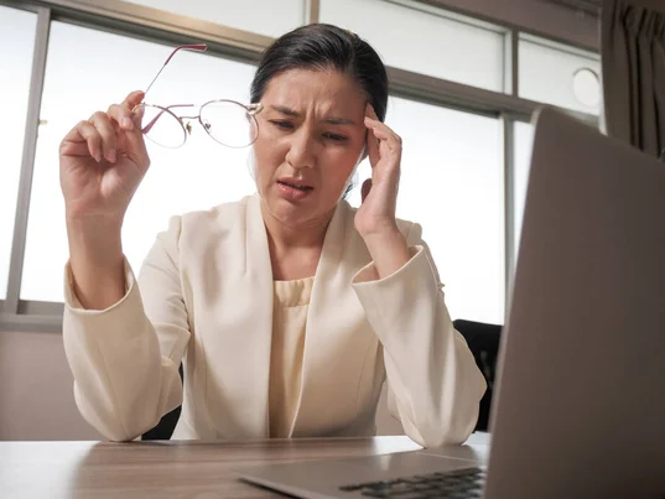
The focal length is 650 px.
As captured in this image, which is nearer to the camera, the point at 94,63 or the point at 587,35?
the point at 94,63

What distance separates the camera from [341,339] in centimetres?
113

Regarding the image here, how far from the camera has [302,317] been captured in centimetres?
119

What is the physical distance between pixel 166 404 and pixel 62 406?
5.20 feet

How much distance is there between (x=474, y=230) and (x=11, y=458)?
10.3 feet

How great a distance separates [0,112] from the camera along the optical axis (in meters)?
2.50

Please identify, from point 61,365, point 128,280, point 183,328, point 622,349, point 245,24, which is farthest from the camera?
point 245,24

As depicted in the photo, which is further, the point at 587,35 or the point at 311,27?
the point at 587,35

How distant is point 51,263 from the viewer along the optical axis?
2.57 meters

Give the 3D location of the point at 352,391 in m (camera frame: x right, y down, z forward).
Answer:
(0.04, 0.26, 1.18)

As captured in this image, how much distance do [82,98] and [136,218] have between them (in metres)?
0.54

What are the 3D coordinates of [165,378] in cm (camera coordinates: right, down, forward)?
(-26, 20, 101)

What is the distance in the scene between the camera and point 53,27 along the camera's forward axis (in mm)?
2629

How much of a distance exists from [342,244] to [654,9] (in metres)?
3.44

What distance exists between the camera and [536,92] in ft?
12.4

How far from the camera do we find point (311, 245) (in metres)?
1.32

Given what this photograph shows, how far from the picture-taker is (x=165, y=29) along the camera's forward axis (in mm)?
2757

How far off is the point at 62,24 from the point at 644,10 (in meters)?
3.15

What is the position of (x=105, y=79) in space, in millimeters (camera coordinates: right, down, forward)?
(-953, -713, 2695)

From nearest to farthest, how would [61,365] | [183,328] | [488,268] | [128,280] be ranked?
[128,280] < [183,328] < [61,365] < [488,268]

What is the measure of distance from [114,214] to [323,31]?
0.60 m

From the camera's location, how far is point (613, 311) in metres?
0.40

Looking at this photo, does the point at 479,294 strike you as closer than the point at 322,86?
No
